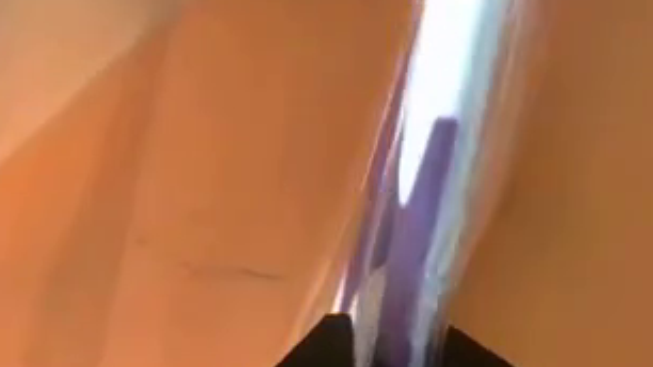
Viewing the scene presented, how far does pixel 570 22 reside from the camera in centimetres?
14.6

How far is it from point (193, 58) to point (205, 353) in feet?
0.230

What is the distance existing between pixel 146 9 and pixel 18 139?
4.7cm

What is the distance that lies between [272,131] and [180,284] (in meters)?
0.041

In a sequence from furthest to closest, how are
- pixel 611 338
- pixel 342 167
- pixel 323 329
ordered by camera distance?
pixel 342 167 → pixel 611 338 → pixel 323 329

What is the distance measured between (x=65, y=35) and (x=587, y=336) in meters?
0.134

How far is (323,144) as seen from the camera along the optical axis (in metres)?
0.156

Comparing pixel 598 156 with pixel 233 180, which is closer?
pixel 598 156

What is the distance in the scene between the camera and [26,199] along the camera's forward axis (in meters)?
0.174

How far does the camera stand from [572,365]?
0.132m

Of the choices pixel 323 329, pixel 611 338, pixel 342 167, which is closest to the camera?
pixel 323 329

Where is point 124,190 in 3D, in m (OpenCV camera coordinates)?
(-0.049, 0.002, 0.167)

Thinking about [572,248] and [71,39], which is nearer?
[572,248]

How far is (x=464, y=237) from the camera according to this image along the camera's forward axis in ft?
0.469

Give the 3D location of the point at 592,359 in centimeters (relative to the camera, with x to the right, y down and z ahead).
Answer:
(5.1, 3.4, 13.1)

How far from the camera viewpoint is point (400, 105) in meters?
0.152

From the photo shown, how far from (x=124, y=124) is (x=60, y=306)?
0.047m

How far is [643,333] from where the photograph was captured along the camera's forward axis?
130mm

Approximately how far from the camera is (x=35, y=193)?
0.174 m

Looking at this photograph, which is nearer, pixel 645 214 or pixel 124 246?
pixel 645 214

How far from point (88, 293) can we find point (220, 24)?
0.236 ft

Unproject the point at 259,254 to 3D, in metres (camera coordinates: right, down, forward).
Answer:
(-0.015, 0.016, 0.155)

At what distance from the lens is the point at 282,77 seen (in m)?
0.162
